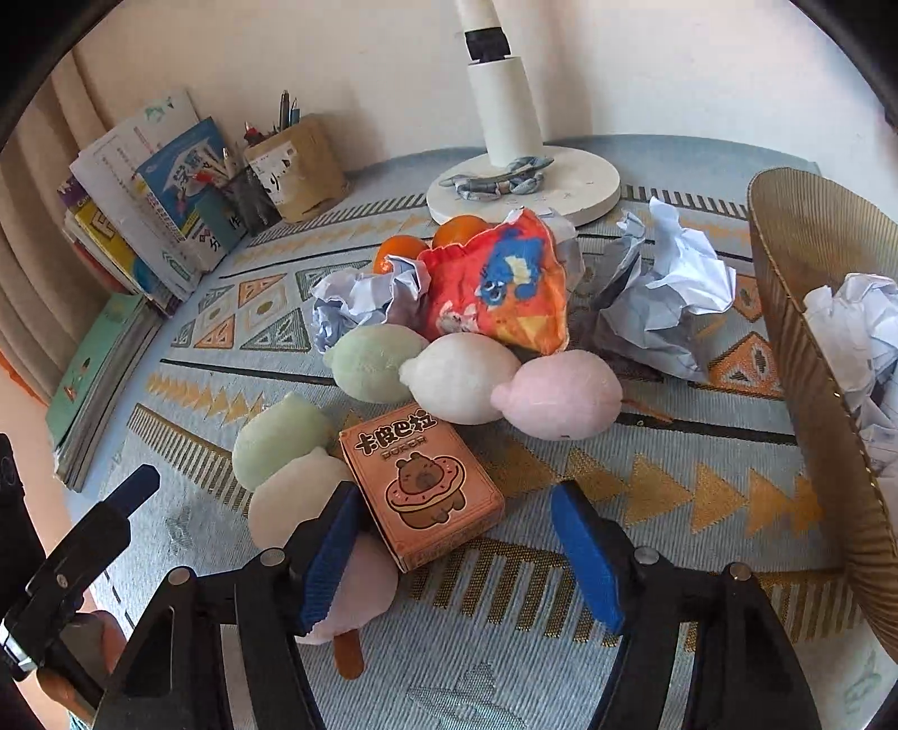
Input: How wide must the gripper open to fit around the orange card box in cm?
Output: 4.0
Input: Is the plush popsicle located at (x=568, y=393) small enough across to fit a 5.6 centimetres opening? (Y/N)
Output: Y
